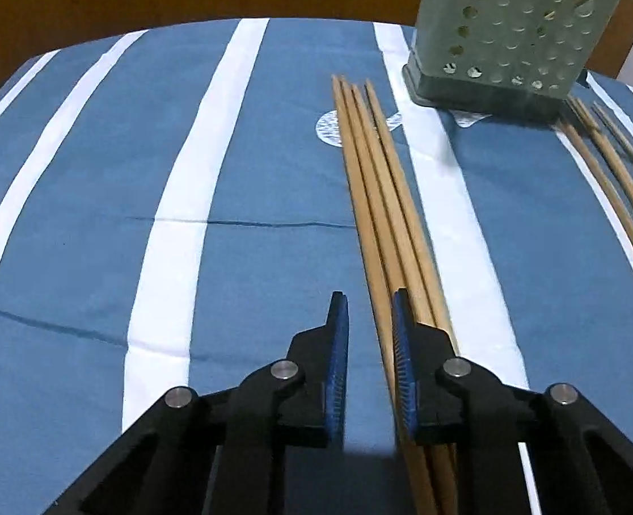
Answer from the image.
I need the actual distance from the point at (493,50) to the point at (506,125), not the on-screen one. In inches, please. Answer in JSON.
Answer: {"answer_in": 2.3}
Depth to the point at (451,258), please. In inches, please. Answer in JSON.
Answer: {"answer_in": 5.9}
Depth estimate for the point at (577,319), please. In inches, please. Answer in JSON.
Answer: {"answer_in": 5.2}
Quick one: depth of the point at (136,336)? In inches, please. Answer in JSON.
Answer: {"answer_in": 5.0}
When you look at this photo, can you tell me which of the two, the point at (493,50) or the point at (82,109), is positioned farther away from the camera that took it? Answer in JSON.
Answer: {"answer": "point at (82,109)"}
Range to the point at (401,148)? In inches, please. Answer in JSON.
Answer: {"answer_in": 7.5}
